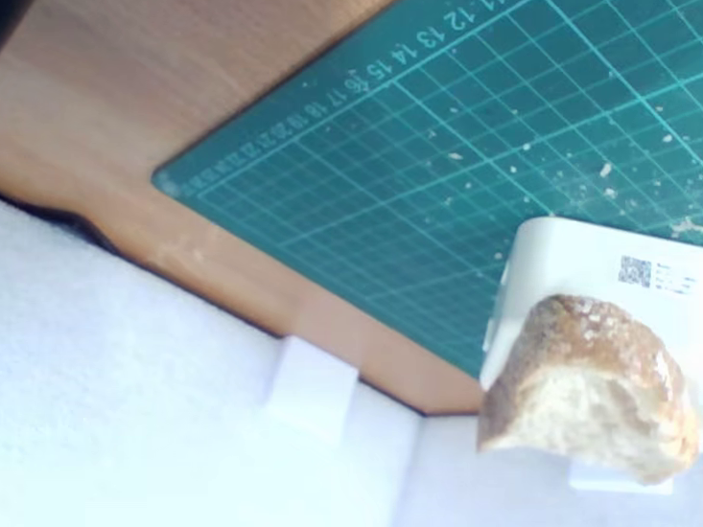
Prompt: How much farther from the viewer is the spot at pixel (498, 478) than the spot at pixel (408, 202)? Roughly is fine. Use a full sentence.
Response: Behind the spot at pixel (408, 202), at a greater camera distance, sits the spot at pixel (498, 478), by 0.22m.

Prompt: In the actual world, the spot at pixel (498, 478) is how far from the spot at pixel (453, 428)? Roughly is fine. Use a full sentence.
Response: The distance separating the spot at pixel (498, 478) and the spot at pixel (453, 428) is roughly 0.08m.

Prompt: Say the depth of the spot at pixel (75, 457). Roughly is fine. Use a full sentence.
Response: The distance from the camera to the spot at pixel (75, 457) is 0.49m.

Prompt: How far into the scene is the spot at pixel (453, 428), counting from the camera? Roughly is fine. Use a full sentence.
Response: The camera's distance to the spot at pixel (453, 428) comes out to 0.65m.

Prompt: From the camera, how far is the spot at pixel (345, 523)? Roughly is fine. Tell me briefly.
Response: The camera depth at the spot at pixel (345, 523) is 0.61m.

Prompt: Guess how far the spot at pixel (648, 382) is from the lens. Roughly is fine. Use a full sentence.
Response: The camera's distance to the spot at pixel (648, 382) comes out to 0.26m.

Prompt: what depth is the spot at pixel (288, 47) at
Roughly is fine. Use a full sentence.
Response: The spot at pixel (288, 47) appears at a camera distance of 0.29m.

